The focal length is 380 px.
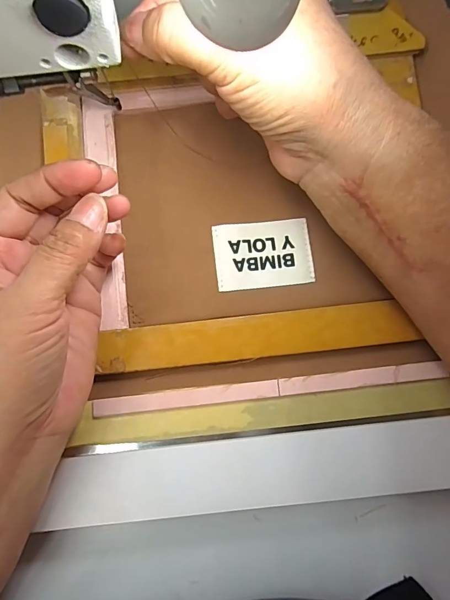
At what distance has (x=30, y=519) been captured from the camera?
192mm

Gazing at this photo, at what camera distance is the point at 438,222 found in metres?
0.154

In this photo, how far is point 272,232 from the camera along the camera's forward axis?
0.233 meters

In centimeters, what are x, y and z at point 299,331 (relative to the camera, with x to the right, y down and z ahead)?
(4.3, 1.8, 21.8)

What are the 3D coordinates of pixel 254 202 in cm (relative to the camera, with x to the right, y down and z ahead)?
(1.8, -6.1, 23.5)

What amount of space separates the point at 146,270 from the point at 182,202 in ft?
0.157

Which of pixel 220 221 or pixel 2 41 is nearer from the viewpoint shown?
pixel 2 41

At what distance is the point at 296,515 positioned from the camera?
0.766 ft

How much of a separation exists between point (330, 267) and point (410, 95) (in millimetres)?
122

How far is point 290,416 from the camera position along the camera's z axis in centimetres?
22.0

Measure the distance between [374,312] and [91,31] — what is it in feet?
0.633

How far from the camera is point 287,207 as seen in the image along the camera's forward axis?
0.769 feet

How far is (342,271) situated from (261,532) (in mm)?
170

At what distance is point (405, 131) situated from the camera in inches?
5.84

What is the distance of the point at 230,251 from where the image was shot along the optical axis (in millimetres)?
230

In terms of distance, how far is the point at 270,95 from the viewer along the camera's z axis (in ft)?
0.490

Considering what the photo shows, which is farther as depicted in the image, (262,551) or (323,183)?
(262,551)

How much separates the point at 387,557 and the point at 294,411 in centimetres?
11.0

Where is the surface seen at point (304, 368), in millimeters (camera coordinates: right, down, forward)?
(47, 40, 221)

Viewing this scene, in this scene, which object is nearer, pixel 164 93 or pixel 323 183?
pixel 323 183

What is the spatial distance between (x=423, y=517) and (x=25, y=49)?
0.321 metres
